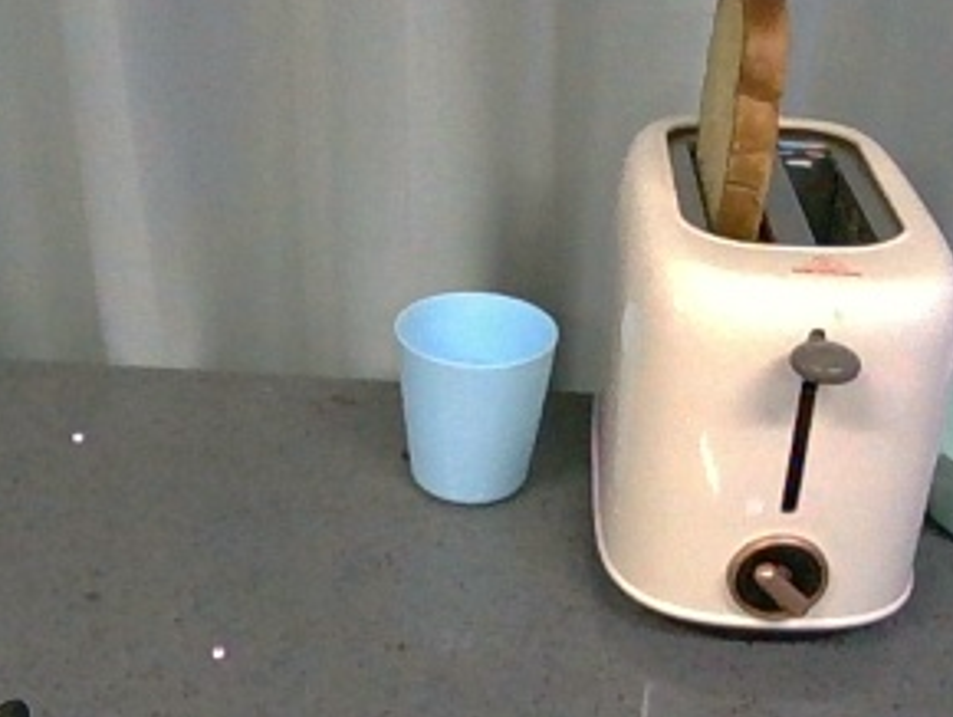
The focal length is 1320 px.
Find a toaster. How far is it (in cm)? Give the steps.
Pixel: (780, 366)
Opposite edges: (611, 356), (947, 393)
Size in pixels = √((947 − 611)² + (393 − 356)²) = 338 px
True size ≈ 13.0 cm
Distance from the camera = focal length × true size ÷ size in pixels = 1320 × 13.0 ÷ 338 = 50.8 cm
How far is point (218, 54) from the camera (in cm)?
68.1
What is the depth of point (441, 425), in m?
0.617
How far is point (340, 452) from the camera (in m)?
0.683
